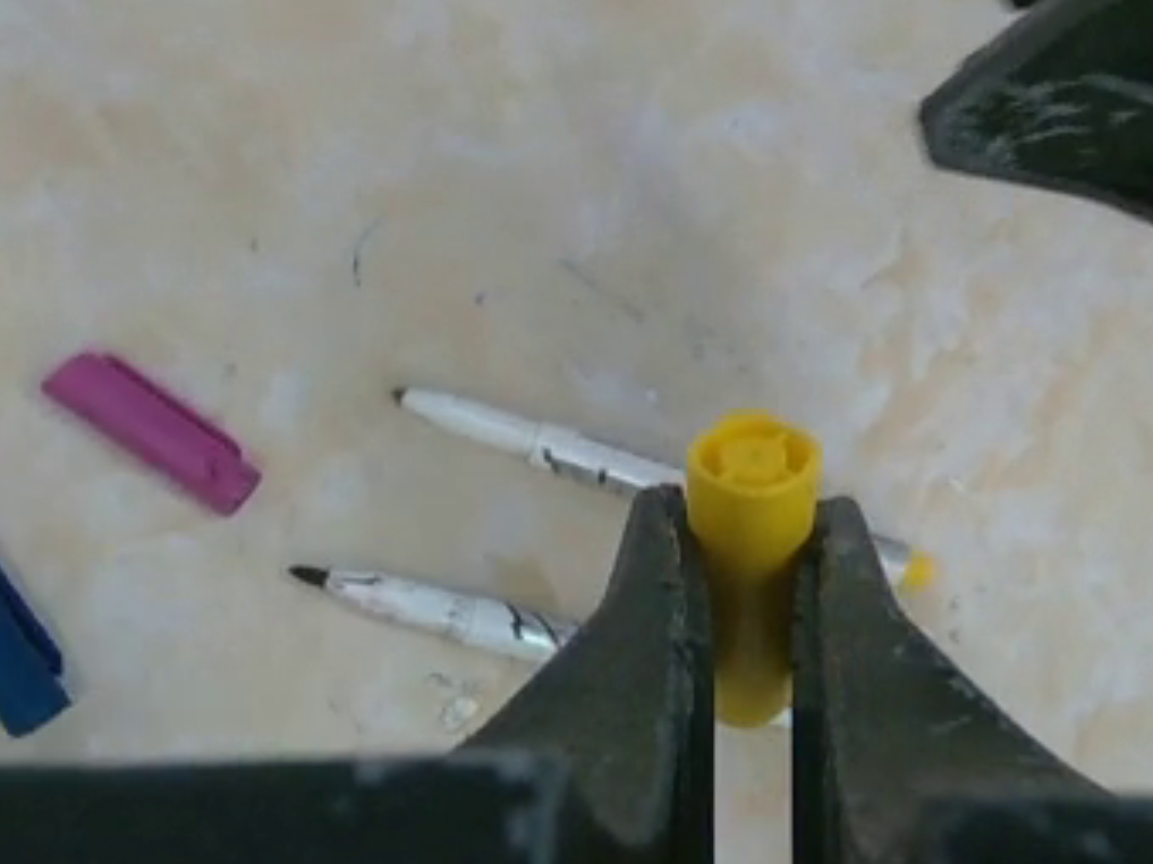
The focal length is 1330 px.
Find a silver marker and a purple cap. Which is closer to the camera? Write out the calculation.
Silver marker: pixel (549, 447), depth ≈ 28.9 cm
Purple cap: pixel (96, 386), depth ≈ 25.0 cm
Comparison: 25.0 < 28.9
Answer: purple cap
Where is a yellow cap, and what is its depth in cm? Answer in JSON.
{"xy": [753, 471], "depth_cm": 12.2}
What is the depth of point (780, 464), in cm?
12.3
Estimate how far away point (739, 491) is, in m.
0.121
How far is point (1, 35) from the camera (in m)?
0.275
